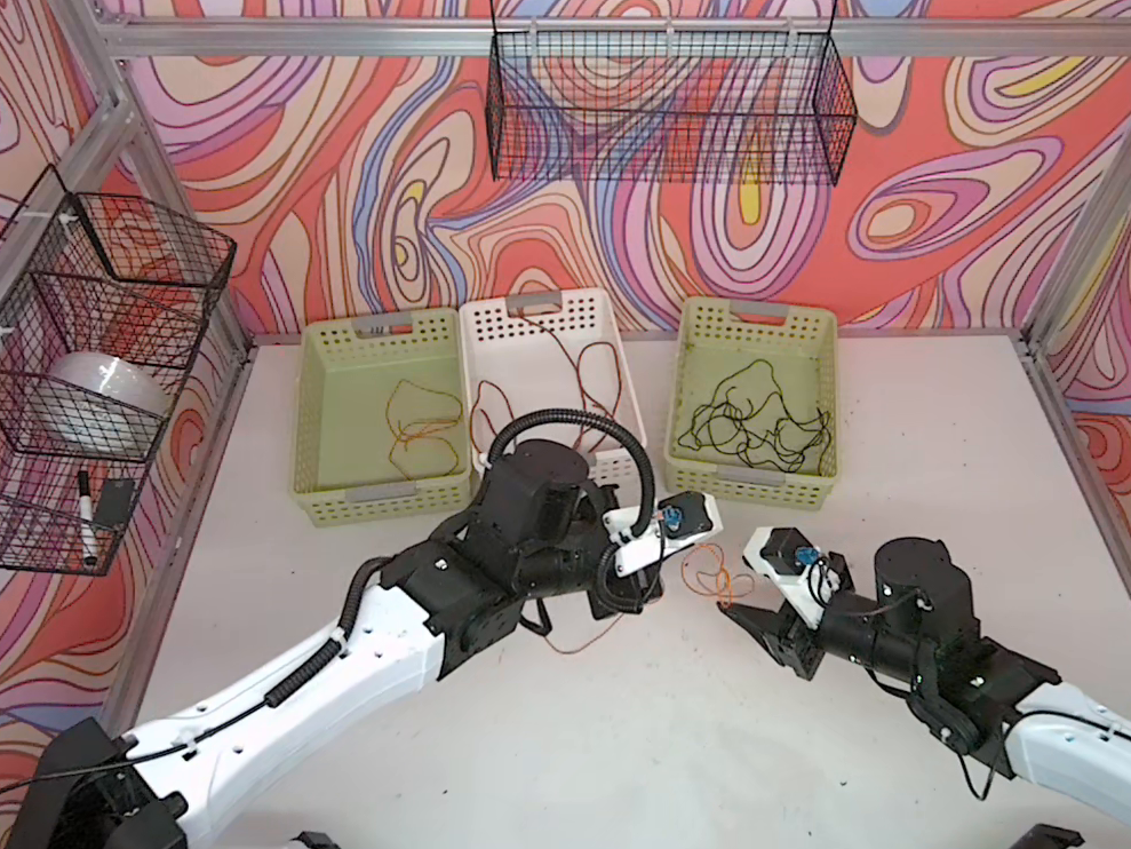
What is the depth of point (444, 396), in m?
1.14
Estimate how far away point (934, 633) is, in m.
0.63
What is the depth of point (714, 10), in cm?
94.2
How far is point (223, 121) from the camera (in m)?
1.01
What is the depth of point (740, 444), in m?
1.09
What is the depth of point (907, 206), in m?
1.14
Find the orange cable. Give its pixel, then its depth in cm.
(427, 437), 109.7 cm
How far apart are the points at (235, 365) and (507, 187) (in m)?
0.51
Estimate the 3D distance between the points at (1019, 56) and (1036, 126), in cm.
10.4
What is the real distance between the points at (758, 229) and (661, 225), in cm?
13.5
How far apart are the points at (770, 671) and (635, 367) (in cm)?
49.9
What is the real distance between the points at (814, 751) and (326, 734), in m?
0.55
